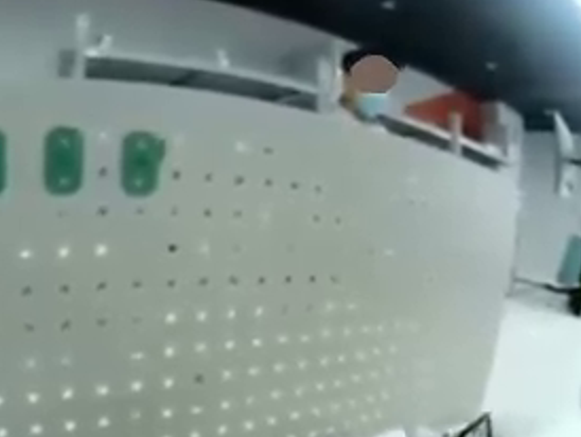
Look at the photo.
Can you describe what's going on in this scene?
A large whitish panel dotted with rows of small holes fills most of the view, with some green pieces on its left side. Behind its top edge, a person wearing a face mask is partly visible in an indoor room with a dark ceiling. The picture is blurry and slightly tilted.
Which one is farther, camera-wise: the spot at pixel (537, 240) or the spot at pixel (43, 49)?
The spot at pixel (537, 240)
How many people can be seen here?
Just one person is visible.
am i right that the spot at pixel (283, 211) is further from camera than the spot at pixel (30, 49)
No
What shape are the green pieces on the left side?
They are upright ovals with rounded ends.
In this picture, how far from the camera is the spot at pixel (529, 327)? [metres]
Approx. 1.39 m
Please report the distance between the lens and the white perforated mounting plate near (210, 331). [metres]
Approx. 0.33 m
